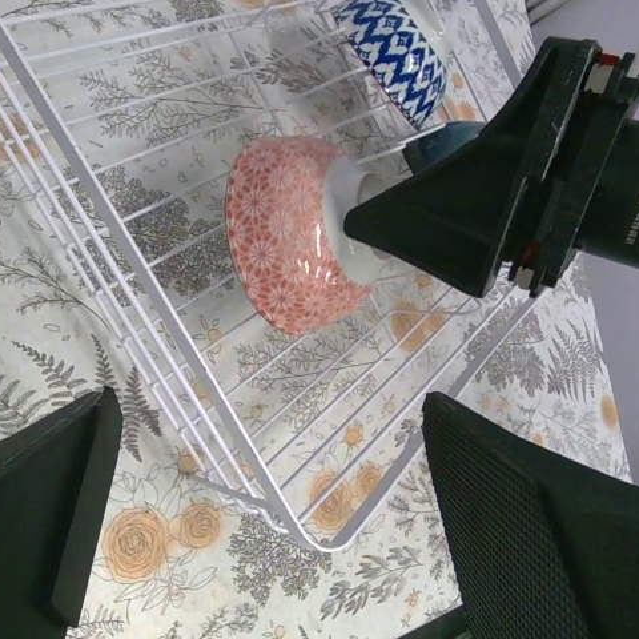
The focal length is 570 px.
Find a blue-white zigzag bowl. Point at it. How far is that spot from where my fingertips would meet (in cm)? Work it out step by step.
Where the fingertips would meet: pixel (267, 398), depth ≈ 14.9 cm
Blue-white zigzag bowl: pixel (396, 53), depth ≈ 39.9 cm
Ahead = object depth − fingertip depth = 39.9 − 14.9 = 25.0 cm
Right of the fingertips ≈ 8.7 cm
Down from the fingertips ≈ -20.9 cm
Straight-line distance = √(ahead² + right² + down²) = √(25.0² + 8.7² + (-20.9)²) = 33.7 cm
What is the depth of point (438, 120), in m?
0.595
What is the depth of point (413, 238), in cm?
26.4
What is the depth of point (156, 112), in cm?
38.6
